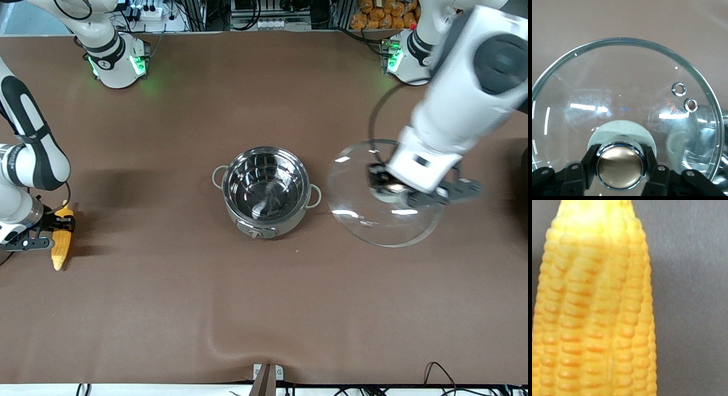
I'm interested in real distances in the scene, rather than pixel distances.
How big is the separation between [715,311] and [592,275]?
0.067 m

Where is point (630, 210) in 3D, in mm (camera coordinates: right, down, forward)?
(0, -31, 129)

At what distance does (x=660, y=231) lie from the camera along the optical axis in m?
0.156

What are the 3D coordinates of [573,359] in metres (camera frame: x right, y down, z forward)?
(-0.019, 0.020, 0.120)

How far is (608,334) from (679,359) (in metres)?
0.053

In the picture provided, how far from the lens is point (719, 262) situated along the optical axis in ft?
0.522

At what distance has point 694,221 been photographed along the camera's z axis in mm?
156

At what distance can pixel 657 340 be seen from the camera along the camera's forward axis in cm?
16.1

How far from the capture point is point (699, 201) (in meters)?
0.156

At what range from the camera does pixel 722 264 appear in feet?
0.522

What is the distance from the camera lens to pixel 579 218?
0.121 meters

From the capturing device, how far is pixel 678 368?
0.163m

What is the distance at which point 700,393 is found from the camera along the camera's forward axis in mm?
165

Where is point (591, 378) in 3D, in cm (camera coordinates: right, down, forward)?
(-1.3, 2.7, 12.0)
